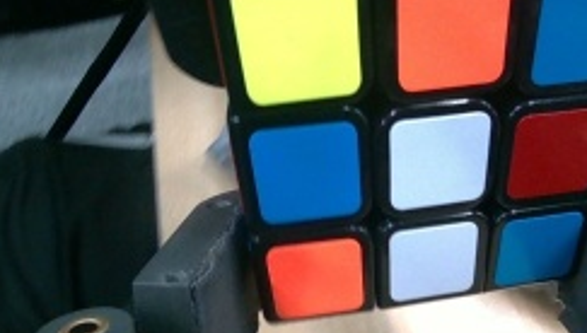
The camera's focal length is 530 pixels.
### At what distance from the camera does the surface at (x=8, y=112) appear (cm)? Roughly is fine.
136

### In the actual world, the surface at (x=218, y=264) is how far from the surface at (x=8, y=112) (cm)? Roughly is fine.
145

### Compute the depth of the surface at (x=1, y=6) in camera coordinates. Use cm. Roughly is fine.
118

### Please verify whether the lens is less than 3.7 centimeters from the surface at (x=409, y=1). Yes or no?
no

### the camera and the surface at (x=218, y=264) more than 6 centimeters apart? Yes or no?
yes

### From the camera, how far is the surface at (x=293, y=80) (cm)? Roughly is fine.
7

